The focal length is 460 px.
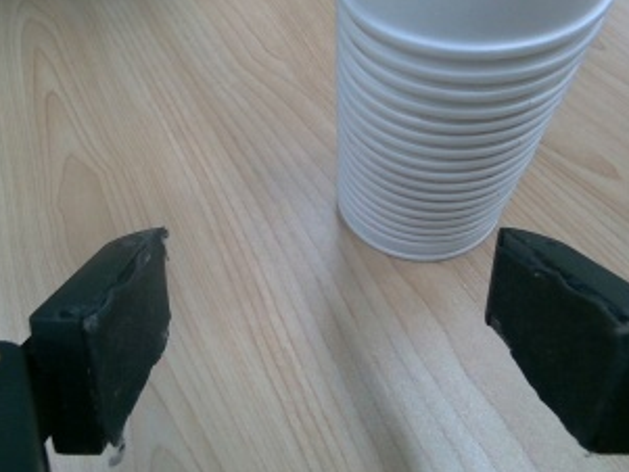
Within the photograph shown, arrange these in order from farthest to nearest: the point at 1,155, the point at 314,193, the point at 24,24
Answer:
the point at 24,24, the point at 1,155, the point at 314,193

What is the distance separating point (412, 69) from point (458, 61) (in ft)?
0.037

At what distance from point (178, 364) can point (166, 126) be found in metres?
0.132

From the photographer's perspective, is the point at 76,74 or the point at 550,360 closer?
the point at 550,360

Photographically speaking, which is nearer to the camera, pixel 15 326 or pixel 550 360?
pixel 550 360

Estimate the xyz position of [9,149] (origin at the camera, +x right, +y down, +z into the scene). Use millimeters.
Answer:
(-167, -48, 239)

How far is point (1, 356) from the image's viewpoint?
0.206 ft

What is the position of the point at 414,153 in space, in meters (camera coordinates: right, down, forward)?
(0.031, -0.025, 0.141)

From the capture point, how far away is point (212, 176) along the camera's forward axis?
0.727ft

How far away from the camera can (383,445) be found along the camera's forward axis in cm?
15.6

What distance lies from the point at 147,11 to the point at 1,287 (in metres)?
0.207

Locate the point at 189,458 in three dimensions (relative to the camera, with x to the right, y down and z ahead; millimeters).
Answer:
(-44, 77, 156)

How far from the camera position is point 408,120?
0.430ft

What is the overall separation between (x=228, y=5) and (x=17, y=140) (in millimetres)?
158

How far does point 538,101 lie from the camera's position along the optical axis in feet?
0.417

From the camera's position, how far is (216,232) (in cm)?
20.4

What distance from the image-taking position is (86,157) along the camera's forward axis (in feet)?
0.763

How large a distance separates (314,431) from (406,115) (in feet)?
0.359

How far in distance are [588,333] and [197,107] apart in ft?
0.735

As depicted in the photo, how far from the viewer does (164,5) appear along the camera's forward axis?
0.303m

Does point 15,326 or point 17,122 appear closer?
point 15,326

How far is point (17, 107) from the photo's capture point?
25.6 centimetres

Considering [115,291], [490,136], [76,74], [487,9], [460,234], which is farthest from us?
[76,74]
